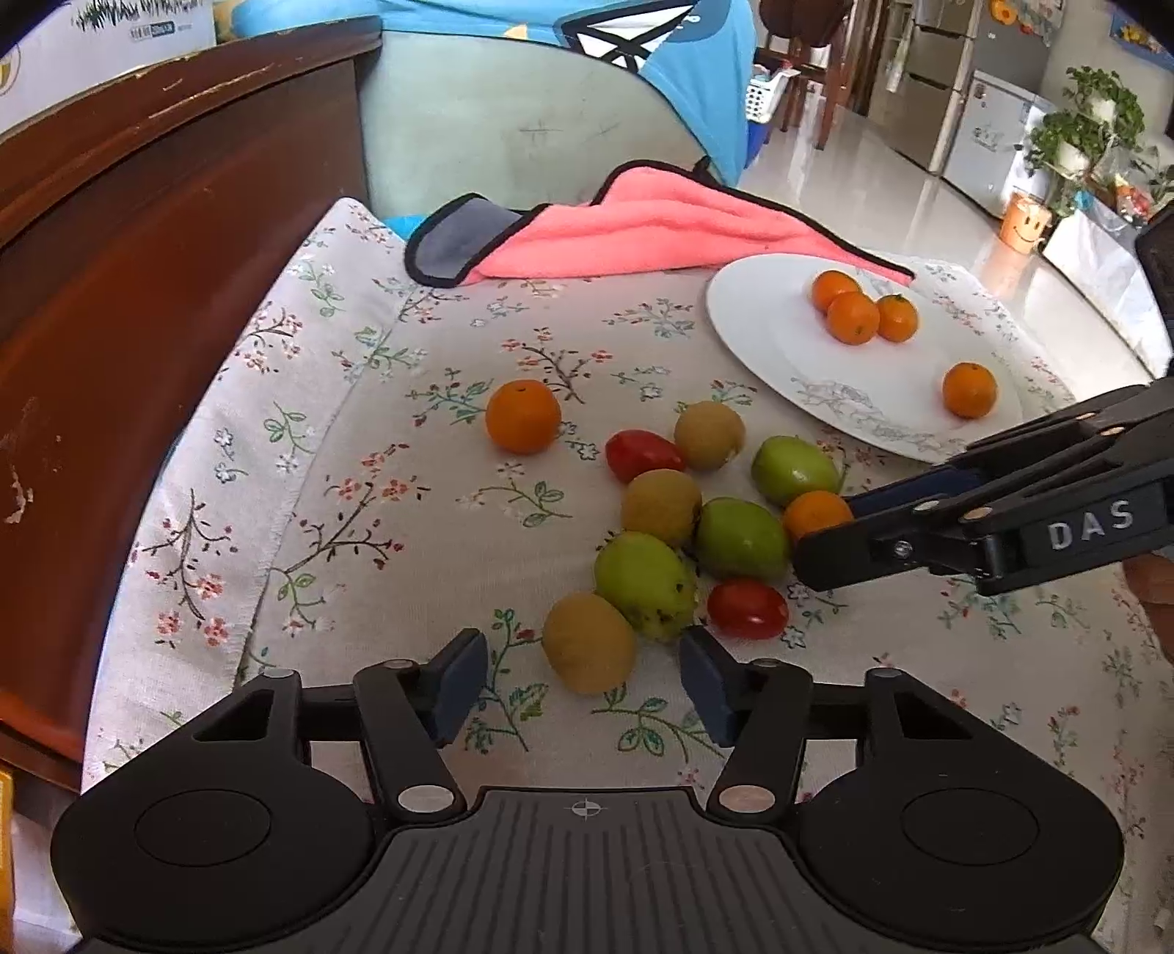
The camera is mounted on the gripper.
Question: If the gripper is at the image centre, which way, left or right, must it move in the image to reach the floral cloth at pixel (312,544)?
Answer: left

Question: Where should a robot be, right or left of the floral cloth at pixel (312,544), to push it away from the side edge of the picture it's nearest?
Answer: left

